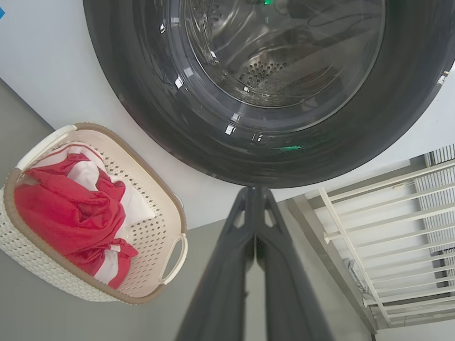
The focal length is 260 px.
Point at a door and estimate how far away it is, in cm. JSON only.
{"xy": [128, 72], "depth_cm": 37.6}
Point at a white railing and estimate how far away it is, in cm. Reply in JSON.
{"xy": [401, 217], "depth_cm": 185.9}
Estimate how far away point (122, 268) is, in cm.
50.3
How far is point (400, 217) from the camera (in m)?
1.866
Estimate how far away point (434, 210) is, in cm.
173.4
